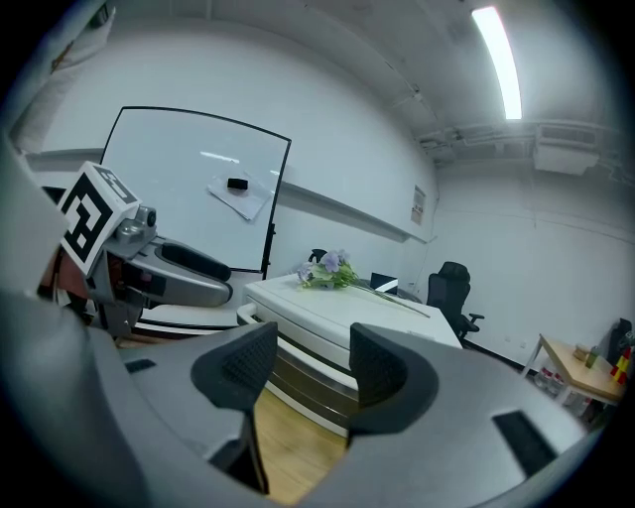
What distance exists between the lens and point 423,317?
25.3cm

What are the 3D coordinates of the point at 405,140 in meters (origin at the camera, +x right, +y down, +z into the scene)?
(1.272, -1.589, 1.689)

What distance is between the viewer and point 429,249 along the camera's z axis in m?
2.480

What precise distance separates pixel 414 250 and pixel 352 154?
1.930 m

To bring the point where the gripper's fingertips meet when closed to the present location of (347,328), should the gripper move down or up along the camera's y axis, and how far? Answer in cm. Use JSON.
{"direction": "down", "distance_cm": 6.2}

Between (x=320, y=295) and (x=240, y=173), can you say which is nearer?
(x=320, y=295)

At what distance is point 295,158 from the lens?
3.436ft

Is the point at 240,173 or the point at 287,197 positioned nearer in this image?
the point at 240,173

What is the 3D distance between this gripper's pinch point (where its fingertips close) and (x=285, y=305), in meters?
0.151

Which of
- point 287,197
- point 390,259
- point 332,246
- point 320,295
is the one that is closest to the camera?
point 320,295

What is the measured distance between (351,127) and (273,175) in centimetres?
105.4

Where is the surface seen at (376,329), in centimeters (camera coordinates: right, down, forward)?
(3.5, 4.7, 7.8)

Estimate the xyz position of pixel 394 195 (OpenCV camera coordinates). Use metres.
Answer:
(0.975, -0.687, 1.710)

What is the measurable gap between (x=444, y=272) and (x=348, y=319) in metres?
1.908

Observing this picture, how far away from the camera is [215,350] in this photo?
0.050 metres

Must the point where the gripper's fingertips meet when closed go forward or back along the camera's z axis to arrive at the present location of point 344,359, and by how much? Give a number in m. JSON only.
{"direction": "forward", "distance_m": 0.077}

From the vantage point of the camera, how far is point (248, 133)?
71.9cm

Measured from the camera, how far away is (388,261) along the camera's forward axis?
82.65 inches

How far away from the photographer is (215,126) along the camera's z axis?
0.615 metres

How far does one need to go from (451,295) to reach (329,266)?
1914 millimetres

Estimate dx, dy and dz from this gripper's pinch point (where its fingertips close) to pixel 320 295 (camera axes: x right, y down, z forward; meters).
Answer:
(0.015, 0.042, 0.203)

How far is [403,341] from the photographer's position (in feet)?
0.199

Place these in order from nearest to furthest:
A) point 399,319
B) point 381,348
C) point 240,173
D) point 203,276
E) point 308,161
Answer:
point 381,348
point 203,276
point 399,319
point 240,173
point 308,161

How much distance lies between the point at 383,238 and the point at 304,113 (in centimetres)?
171.1

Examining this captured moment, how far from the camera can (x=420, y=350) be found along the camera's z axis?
1.98 inches

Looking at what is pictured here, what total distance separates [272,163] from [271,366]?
1.003 meters
